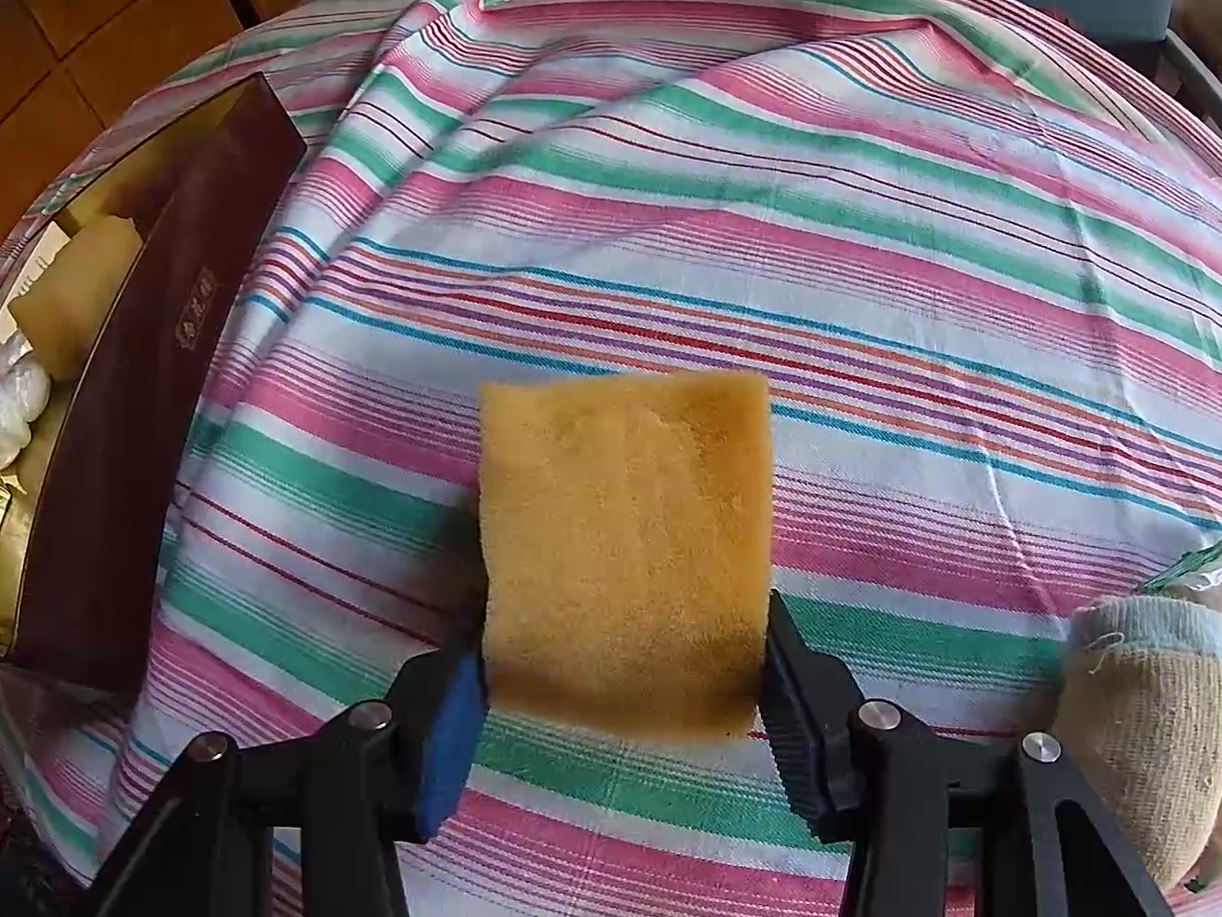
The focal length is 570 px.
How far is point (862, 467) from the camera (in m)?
0.136
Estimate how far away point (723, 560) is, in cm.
10.1
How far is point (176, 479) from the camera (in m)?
0.155
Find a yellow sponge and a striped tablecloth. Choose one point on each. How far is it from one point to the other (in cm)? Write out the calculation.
Yellow sponge: pixel (625, 548), depth ~ 10.1 cm
Striped tablecloth: pixel (904, 268), depth ~ 16.2 cm
Offset in the image plane ~ 11.8 cm
Depth offset = 16.2 - 10.1 = 6.1 cm
Distance = sqrt(offset in the image plane**2 + depth offset**2) = sqrt(11.8**2 + 6.1**2) = 13.3 cm
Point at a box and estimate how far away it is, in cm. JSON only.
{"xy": [131, 399], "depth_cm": 13.3}
